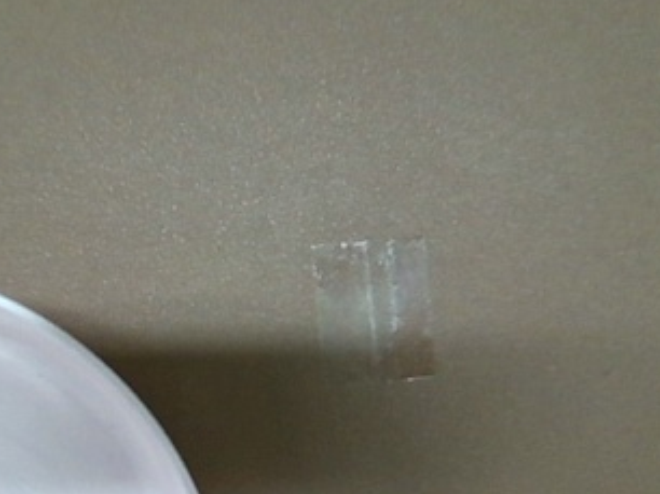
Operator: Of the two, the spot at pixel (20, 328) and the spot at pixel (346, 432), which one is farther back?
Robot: The spot at pixel (346, 432)
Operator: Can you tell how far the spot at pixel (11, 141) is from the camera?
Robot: Approx. 16.7 centimeters
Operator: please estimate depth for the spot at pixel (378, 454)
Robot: Approx. 17.0 centimeters
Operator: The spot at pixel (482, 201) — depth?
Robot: Approx. 17.7 centimeters
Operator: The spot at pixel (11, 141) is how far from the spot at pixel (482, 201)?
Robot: Approx. 9.6 centimeters
